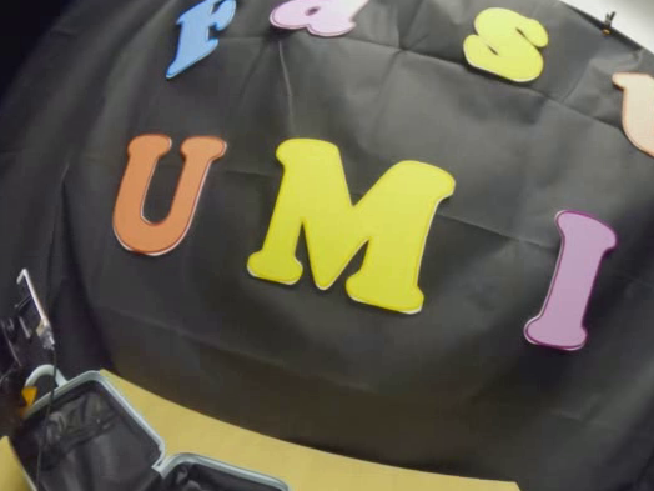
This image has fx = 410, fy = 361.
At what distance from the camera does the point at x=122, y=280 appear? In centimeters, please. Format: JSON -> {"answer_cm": 87.9}
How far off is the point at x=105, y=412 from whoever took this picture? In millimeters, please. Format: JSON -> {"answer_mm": 547}
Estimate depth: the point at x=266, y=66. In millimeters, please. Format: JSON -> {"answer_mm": 873}
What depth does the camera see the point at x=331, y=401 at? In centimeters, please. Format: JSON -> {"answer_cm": 74.1}
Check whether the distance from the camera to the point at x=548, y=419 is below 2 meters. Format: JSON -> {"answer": true}
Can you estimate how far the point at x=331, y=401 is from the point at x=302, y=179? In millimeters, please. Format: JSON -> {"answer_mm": 513}
